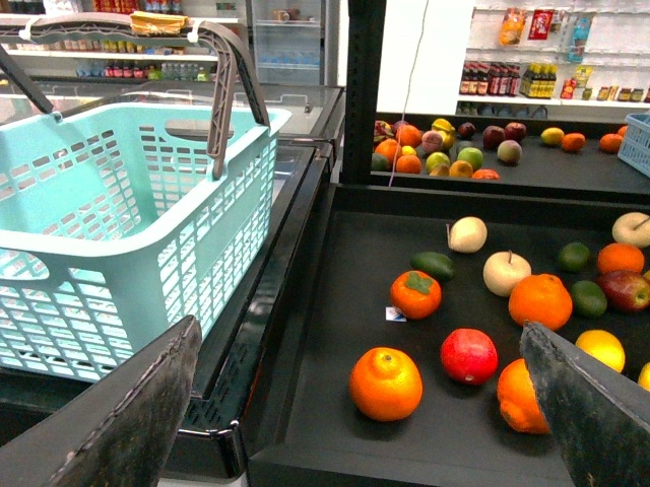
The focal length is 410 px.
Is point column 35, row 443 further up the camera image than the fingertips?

no

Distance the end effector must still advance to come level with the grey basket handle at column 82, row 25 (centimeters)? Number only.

27.7

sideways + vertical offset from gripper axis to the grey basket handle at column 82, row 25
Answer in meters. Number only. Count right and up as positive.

-0.195, 0.063

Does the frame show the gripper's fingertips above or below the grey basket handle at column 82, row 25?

below

